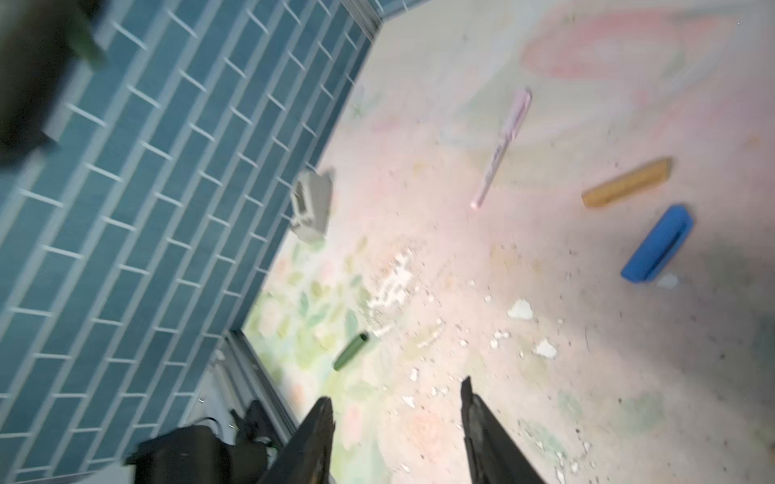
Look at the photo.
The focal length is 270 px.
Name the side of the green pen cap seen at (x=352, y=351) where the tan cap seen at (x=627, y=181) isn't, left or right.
left
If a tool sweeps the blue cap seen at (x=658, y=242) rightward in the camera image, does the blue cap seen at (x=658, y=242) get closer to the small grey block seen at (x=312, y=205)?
no
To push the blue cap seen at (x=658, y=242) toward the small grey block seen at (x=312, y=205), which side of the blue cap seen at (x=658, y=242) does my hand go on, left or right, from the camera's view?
right
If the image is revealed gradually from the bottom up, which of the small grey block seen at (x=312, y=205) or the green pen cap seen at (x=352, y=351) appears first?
the green pen cap
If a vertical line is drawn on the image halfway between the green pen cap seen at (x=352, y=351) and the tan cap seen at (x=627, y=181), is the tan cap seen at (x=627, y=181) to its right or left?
right
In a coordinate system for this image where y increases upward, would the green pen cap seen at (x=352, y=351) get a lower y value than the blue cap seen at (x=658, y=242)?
yes
